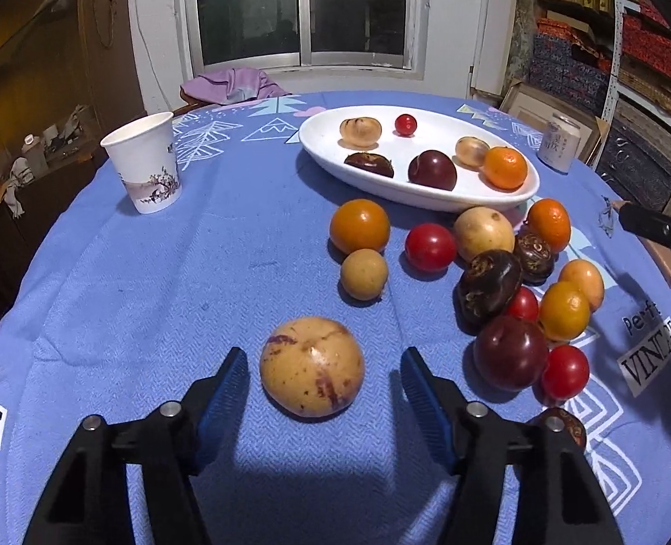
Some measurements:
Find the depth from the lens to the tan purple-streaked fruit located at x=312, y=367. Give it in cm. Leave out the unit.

10.1

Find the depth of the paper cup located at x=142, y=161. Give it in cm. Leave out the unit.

19.3

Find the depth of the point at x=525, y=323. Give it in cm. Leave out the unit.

11.4

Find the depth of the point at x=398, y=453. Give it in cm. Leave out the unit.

10.5

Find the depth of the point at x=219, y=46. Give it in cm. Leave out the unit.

101.3

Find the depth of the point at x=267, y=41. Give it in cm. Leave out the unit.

105.4

